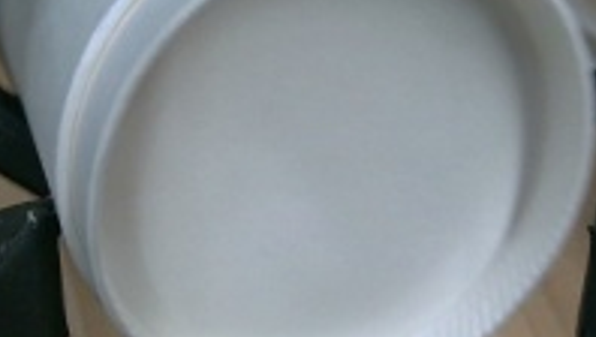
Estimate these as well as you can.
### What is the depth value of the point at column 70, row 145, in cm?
8.1 cm

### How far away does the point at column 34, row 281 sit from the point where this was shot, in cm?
7.9 cm

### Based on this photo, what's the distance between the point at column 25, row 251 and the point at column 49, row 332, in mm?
13 mm

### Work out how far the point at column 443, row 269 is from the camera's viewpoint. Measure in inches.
4.0 in

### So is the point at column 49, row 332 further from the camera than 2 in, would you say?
yes

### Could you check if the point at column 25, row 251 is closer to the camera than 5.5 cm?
no

